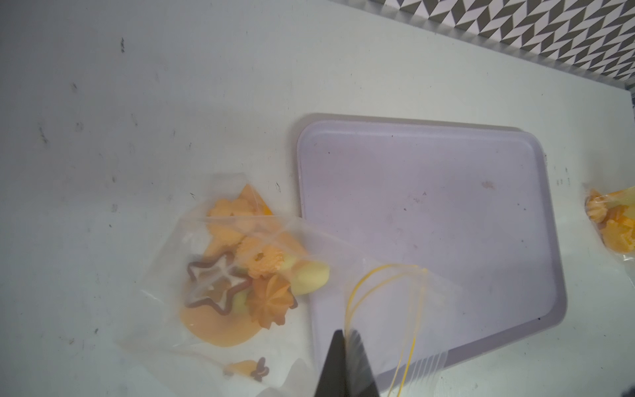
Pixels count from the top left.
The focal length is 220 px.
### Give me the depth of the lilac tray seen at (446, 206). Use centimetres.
30 cm.

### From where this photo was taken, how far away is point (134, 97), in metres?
0.20 m.

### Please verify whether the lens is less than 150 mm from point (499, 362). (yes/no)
No.

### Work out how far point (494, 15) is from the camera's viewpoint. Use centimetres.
33 cm.

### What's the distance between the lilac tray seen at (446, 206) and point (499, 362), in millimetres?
211 mm.

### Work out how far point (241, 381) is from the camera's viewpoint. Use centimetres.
20 cm.

